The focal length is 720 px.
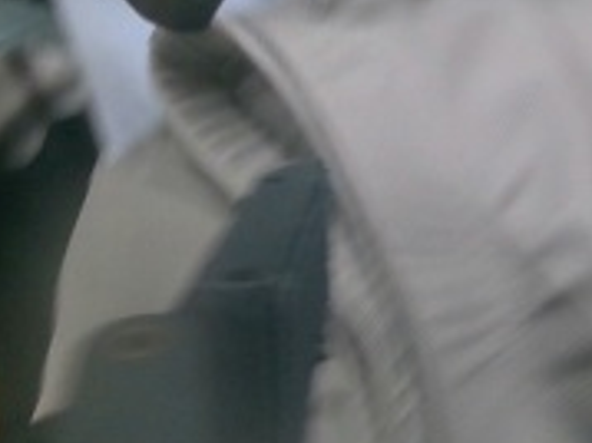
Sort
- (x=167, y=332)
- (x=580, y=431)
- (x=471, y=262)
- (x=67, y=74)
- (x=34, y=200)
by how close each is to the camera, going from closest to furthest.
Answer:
(x=167, y=332), (x=580, y=431), (x=471, y=262), (x=34, y=200), (x=67, y=74)

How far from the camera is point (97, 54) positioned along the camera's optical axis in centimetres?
22.6

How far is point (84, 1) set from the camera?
239mm

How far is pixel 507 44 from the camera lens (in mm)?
175

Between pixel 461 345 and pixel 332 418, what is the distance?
0.096 ft

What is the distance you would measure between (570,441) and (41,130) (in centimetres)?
34.7

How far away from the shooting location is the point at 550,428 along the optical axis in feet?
0.414

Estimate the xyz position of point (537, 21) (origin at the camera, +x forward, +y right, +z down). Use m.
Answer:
(0.175, 0.062, -0.052)

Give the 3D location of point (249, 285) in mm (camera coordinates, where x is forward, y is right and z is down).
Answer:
(75, -4, 6)

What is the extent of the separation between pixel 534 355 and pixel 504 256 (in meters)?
0.025

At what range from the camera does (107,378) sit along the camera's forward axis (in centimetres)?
6.9

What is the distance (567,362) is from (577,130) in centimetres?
5.8

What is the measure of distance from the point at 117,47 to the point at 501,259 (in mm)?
135

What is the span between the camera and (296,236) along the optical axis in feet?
0.274

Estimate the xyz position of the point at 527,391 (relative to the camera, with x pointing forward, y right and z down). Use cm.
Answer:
(13.3, 4.4, 3.2)

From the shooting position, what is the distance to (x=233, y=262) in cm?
8.0

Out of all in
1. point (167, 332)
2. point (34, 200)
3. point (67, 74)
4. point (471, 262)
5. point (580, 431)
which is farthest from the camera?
point (67, 74)

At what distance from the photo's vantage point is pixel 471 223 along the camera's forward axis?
15.9 centimetres

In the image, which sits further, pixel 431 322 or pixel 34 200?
pixel 34 200

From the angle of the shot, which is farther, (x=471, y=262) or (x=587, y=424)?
(x=471, y=262)

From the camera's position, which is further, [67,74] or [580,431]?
[67,74]

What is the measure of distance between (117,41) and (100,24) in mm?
10

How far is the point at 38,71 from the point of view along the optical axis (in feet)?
1.413
